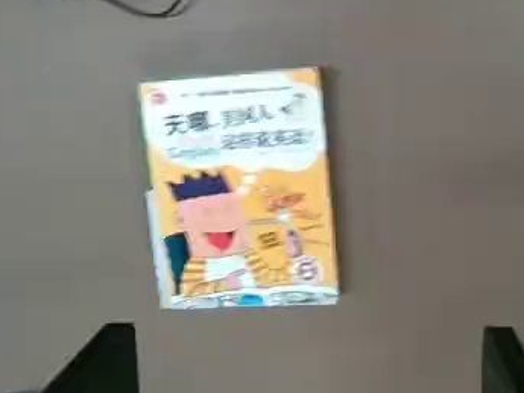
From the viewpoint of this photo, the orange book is fifty-nine centimetres away.
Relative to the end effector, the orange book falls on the left.
